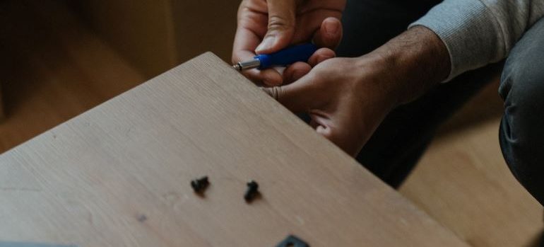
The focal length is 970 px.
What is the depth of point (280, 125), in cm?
100.8
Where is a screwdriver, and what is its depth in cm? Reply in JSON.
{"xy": [278, 57], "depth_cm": 123.8}
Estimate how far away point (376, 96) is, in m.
1.239
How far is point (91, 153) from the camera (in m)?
0.983
